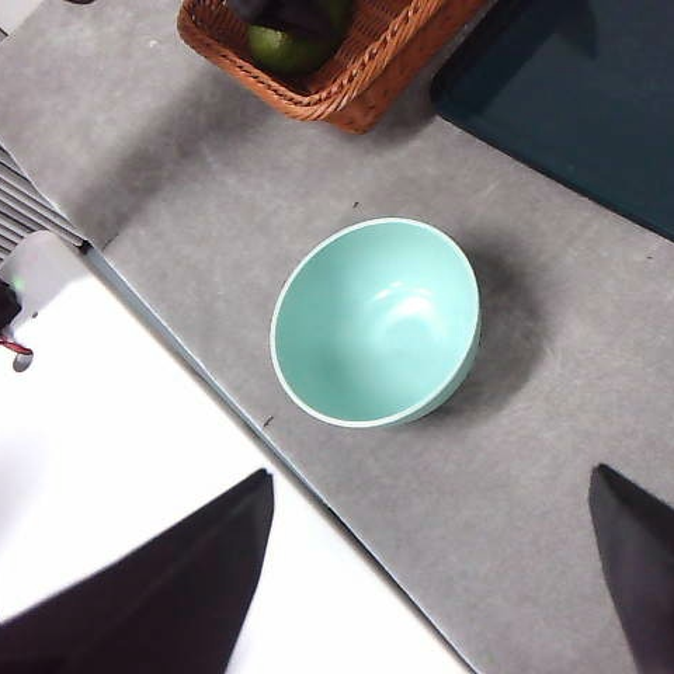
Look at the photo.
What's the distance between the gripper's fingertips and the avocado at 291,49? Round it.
Roughly 43 cm.
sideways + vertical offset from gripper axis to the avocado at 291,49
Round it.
10 cm to the left; 10 cm up.
